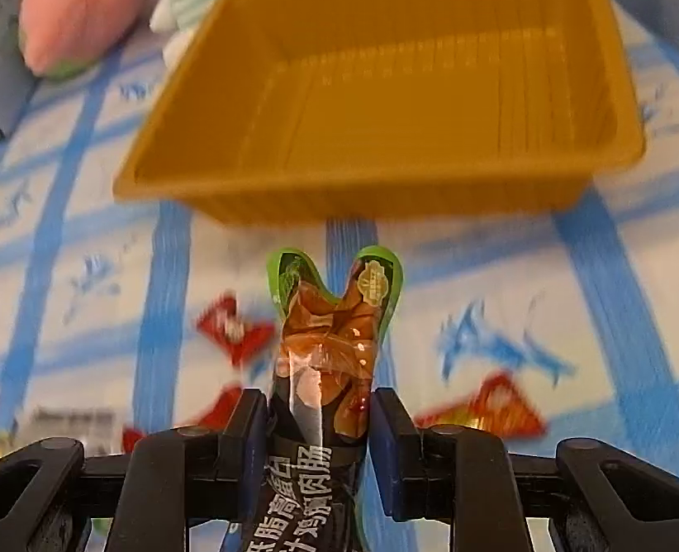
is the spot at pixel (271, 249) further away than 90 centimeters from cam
no
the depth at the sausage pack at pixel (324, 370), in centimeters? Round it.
roughly 15 centimeters
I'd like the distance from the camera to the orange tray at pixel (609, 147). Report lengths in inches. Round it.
roughly 9 inches
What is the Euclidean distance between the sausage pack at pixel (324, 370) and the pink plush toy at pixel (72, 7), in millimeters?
roughly 544 millimeters
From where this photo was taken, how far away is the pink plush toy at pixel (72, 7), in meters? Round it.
roughly 0.53 meters
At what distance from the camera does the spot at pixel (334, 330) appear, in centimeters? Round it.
roughly 15 centimeters
